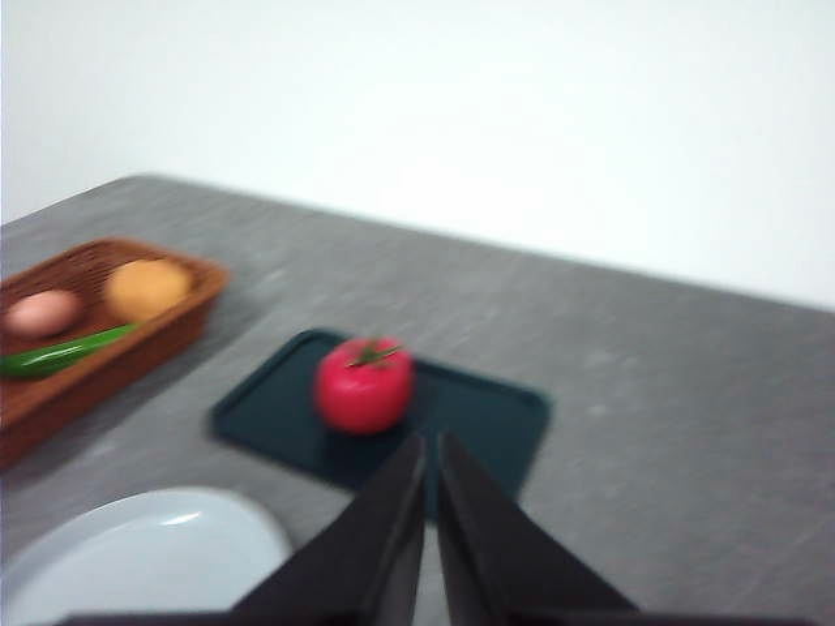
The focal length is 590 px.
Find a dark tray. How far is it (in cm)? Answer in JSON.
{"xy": [268, 416], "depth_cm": 50.5}
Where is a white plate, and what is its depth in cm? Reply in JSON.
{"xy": [187, 548], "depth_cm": 39.7}
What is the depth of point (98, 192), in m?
0.934
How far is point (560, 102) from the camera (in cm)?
67.2
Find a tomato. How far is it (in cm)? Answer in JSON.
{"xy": [363, 378], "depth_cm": 45.1}
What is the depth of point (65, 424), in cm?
49.6
